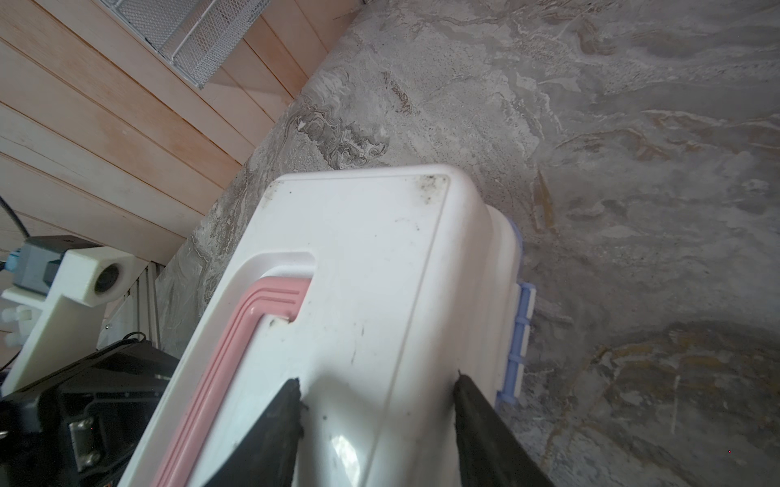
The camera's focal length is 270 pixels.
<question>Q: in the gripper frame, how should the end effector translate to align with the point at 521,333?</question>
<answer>64 mm right, 3 mm up</answer>
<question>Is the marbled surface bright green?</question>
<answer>No, the marbled surface is grey with brownish streaks.</answer>
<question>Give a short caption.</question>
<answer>Gripper at a white plastic container</answer>
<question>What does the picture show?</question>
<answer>A white plastic container with a pink handle-like part and a blue piece on its side sits on a grey marbled surface, with dark gripper fingers at the bottom edge and wood panelling in the corner.</answer>
